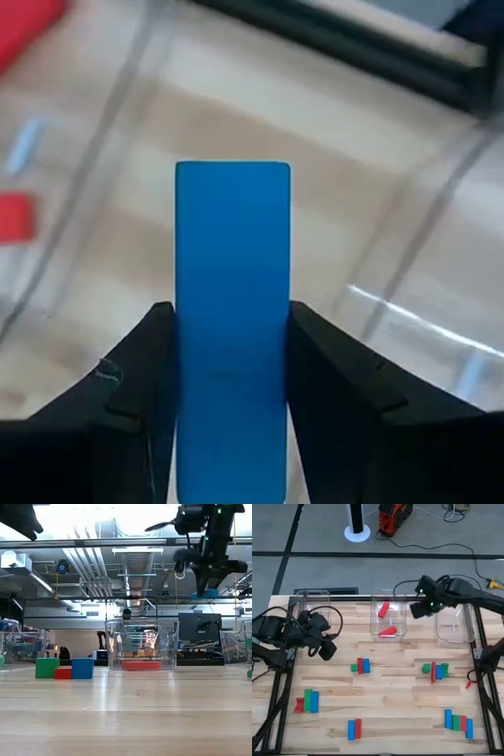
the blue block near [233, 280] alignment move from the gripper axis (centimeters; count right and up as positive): -0.2, 1.7
